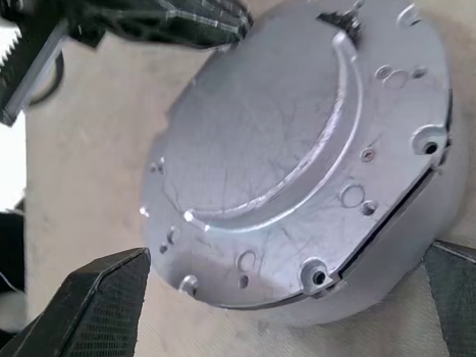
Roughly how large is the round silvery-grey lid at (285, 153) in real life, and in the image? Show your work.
Physical size ~ 8.9 cm
Opposite edges: (173, 285), (412, 7)
Size in the image = sqrt((412 - 173)**2 + (285 - 7)**2) = 367 px
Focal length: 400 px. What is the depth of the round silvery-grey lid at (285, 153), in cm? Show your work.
Distance from the camera = focal length * physical size / size in the image = 400 * 8.9 / 367 = 9.7 cm
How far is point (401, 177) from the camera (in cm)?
7.7
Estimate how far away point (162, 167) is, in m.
0.121
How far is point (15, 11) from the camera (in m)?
0.137
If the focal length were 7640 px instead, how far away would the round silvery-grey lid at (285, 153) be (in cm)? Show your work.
Distance from the camera = focal length * physical size / size in the image = 7640 * 8.9 / 367 = 185.3 cm
